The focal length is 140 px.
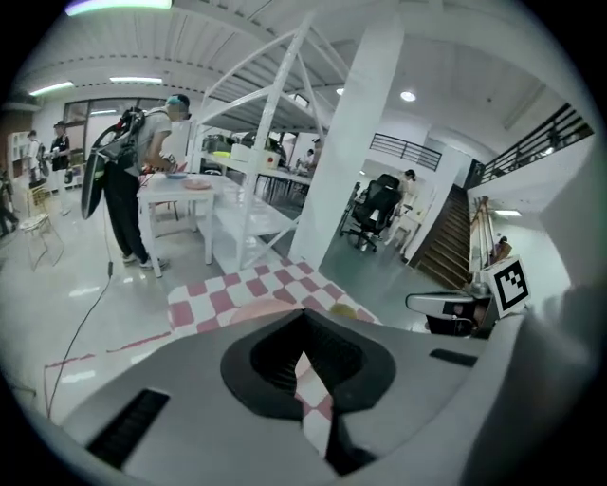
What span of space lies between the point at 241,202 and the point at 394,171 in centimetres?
598.7

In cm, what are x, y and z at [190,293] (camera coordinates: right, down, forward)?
(-36.0, 17.3, 38.1)

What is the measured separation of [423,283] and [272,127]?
299.4cm

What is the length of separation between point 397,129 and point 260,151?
6747 millimetres

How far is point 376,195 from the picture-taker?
6.022 ft

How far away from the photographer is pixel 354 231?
2394 millimetres

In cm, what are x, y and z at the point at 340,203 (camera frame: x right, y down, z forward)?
(29.3, -27.3, 101.5)

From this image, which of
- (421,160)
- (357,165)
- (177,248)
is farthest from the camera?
(421,160)

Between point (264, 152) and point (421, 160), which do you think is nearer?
point (264, 152)

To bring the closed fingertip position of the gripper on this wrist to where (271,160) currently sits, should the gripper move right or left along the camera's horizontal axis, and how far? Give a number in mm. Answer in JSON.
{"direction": "left", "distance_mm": 186}

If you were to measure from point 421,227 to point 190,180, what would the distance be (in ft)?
10.682

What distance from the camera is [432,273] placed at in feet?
6.818

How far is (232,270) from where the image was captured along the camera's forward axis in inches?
47.27

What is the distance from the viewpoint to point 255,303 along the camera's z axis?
417mm

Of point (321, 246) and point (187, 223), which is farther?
point (187, 223)

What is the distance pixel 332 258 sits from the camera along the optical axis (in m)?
1.756

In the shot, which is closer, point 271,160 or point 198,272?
point 271,160

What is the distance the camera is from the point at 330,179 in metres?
0.872

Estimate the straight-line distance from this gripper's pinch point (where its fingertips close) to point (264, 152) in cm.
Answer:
87.7

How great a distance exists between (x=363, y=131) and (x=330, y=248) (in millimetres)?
1472

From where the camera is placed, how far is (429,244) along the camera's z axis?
1.934 meters

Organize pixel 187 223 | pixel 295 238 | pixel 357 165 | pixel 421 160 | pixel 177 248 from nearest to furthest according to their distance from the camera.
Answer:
pixel 357 165
pixel 295 238
pixel 177 248
pixel 187 223
pixel 421 160

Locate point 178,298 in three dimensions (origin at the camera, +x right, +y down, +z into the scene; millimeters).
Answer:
(-381, 181, 348)

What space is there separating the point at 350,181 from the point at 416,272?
88.27 inches

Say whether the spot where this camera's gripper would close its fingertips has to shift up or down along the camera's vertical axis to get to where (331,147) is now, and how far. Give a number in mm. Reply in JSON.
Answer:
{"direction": "up", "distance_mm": 655}

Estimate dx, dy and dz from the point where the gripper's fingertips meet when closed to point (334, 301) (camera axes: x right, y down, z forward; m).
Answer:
(0.130, 0.201, 0.452)

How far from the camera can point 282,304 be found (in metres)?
0.445
